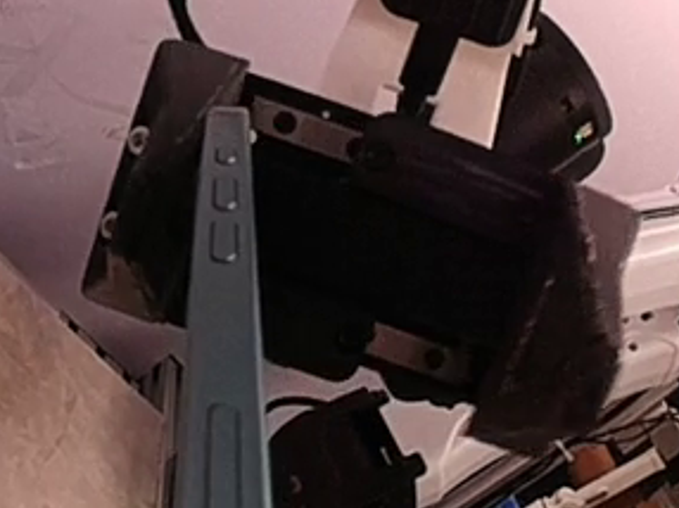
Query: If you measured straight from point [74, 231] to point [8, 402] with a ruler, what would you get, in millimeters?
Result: 206 mm.
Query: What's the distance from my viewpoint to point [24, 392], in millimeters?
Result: 459 mm.
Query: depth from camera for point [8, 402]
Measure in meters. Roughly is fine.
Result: 0.44 m.
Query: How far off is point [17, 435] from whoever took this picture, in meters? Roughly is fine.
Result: 0.42 m.
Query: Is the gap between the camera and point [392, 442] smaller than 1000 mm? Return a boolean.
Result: True
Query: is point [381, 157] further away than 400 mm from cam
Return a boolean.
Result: False
